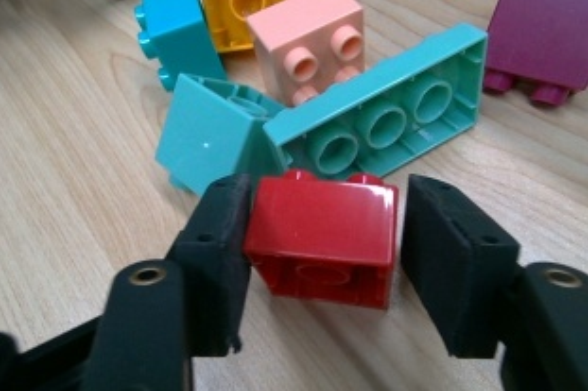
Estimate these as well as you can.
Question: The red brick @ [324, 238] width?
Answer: 3.0 centimetres

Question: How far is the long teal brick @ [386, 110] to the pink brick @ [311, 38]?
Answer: 3.3 centimetres

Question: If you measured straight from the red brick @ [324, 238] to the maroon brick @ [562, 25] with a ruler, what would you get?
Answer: 9.8 centimetres

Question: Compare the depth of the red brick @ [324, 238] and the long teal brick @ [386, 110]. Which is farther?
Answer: The long teal brick

